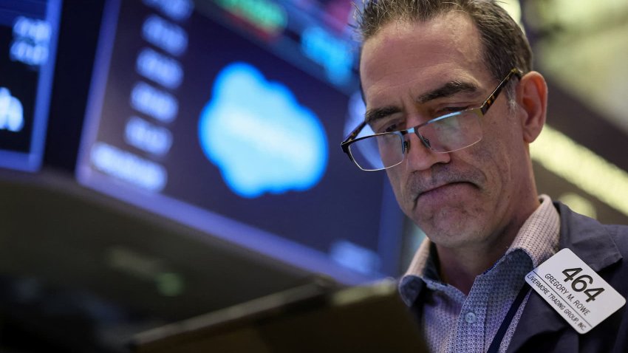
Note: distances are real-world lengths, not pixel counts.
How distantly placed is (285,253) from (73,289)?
136 cm

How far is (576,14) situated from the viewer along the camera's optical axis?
3674mm

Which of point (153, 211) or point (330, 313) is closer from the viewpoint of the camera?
point (330, 313)

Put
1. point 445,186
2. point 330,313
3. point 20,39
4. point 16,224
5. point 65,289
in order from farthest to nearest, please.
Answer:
point 65,289 > point 16,224 > point 20,39 > point 445,186 > point 330,313

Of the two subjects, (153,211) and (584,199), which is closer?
(153,211)

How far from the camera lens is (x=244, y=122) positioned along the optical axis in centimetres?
299

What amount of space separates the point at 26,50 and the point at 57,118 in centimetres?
25

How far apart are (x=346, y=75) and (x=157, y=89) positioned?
992mm

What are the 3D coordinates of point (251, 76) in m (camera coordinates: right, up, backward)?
(-0.25, 0.41, -3.02)

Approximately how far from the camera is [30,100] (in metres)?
2.51

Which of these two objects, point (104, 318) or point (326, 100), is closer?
point (326, 100)

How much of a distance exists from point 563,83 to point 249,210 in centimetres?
182

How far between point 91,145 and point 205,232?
537mm

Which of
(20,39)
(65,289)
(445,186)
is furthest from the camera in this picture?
(65,289)

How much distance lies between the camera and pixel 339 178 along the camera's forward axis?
10.7 feet

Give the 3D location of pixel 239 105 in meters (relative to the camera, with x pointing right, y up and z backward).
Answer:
(-0.30, 0.28, -2.98)

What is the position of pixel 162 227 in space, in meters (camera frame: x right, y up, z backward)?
(-0.57, -0.19, -2.81)

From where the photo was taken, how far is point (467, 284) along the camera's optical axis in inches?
53.6

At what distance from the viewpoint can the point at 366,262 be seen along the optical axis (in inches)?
131

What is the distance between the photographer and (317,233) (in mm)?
3133

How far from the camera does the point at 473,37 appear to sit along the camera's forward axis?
1359 millimetres

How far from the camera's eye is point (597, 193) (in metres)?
3.56

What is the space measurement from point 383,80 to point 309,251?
5.91 ft
